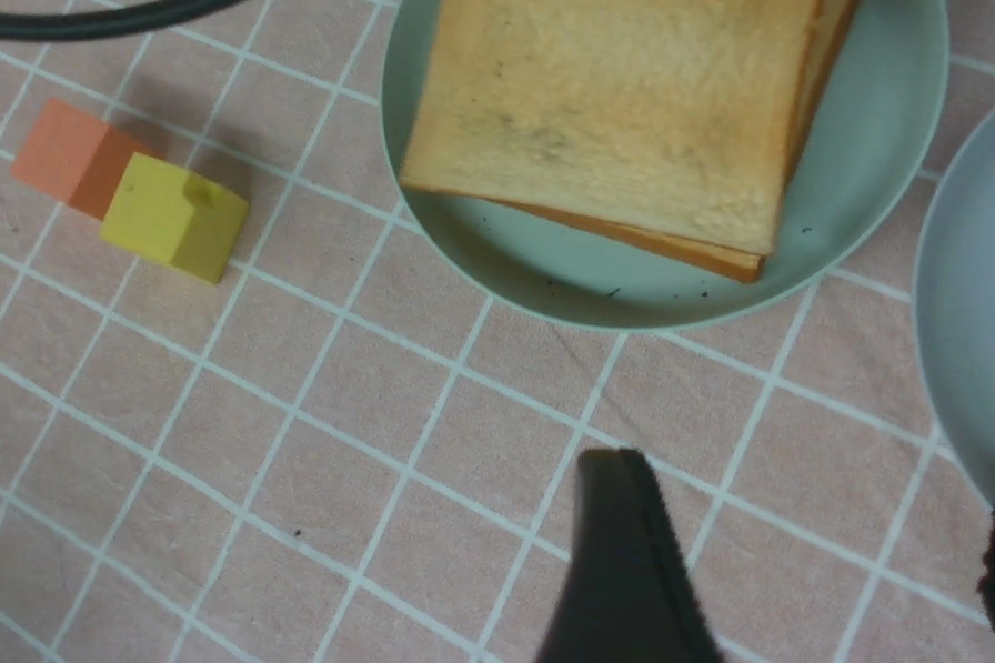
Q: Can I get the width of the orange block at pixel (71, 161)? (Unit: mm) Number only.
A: 41
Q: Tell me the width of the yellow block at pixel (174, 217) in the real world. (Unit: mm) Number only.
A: 47
